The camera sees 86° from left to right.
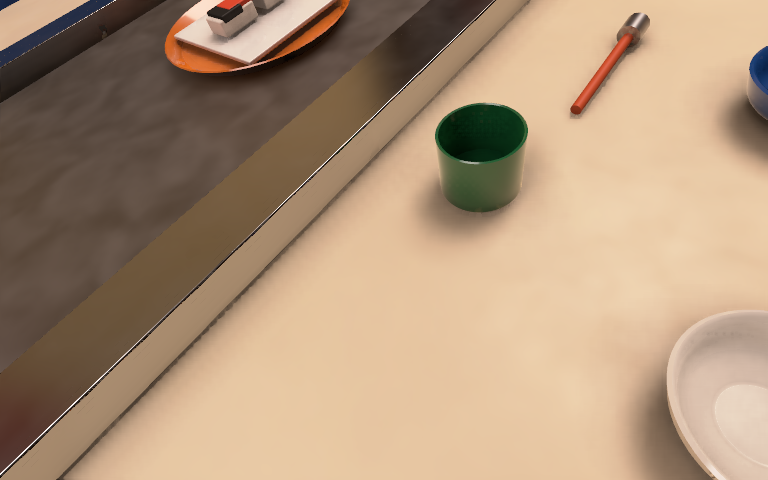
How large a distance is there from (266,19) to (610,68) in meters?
0.414

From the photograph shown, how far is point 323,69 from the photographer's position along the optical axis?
0.477 meters

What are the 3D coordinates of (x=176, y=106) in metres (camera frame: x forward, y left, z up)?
(0.492, 0.247, 0.159)

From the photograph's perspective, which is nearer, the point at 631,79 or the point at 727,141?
the point at 727,141

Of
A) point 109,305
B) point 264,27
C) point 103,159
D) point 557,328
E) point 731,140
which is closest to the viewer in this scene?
point 557,328

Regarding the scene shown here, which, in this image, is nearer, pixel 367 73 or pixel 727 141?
pixel 727 141

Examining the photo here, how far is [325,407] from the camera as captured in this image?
26.3cm

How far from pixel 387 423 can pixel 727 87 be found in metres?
0.394

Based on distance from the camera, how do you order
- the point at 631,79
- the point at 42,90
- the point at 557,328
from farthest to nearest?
the point at 42,90, the point at 631,79, the point at 557,328

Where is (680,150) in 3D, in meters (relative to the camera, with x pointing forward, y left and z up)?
(0.326, -0.234, 0.071)

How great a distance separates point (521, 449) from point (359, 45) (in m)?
0.449

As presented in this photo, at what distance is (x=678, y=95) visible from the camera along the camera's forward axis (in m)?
0.360

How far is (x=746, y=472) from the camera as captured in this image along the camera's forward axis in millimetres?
198

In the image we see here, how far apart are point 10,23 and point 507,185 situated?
1.022 meters

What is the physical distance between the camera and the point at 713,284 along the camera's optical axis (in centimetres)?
26.2

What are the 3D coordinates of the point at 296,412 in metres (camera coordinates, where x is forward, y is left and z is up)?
(0.265, 0.056, -0.111)

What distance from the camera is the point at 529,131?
369 mm

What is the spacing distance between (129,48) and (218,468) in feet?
2.026

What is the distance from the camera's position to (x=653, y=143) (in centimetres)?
33.5

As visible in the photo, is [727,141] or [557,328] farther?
[727,141]

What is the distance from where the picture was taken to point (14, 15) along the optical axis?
0.821 metres

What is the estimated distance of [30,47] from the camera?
60.1cm

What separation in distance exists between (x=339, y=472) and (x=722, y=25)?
1.705ft
